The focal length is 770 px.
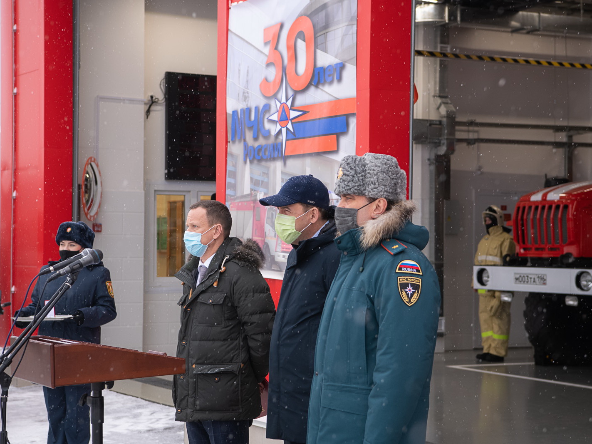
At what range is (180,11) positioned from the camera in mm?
10057

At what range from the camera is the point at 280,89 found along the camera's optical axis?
17.6 feet

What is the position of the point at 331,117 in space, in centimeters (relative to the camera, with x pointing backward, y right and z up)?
(-489, 22, 66)

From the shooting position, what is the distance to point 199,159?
33.1 feet

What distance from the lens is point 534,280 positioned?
8.34m

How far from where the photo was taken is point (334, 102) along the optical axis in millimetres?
4846

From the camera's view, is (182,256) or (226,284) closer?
(226,284)

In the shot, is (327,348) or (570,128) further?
(570,128)

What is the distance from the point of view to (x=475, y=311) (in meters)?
11.7

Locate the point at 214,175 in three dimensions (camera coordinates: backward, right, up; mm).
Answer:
(-10186, -1070, 609)

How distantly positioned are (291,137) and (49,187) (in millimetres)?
4310

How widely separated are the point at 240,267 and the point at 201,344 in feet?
1.32

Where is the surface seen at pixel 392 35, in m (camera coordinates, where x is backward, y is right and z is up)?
(-4.58, 0.57, 1.10)

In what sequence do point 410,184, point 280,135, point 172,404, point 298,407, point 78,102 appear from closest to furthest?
point 298,407, point 410,184, point 280,135, point 172,404, point 78,102

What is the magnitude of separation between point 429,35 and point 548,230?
3869 mm

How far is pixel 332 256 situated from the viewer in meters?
3.24

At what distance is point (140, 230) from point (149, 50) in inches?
90.7

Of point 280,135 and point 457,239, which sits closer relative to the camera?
point 280,135

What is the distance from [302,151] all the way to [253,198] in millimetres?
684

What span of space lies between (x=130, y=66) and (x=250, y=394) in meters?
6.67

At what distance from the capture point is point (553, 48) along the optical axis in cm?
1256

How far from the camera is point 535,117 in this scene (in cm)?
1242

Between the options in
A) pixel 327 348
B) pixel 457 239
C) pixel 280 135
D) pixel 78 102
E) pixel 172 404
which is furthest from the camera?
pixel 457 239
